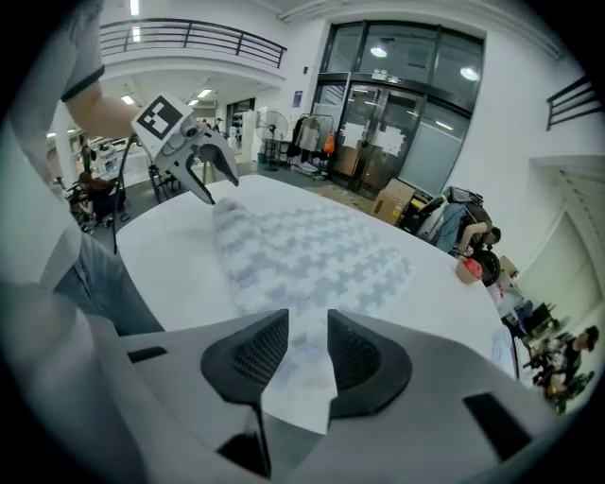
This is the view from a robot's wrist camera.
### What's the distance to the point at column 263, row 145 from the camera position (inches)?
148.7 in.

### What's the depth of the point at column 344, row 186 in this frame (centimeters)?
351.4 cm.

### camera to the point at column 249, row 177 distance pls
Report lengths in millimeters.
591 mm.

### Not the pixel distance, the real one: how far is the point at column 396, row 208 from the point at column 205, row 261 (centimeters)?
255.4 cm.

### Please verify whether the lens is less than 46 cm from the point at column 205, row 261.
Yes.

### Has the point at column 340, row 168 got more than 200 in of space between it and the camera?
No.

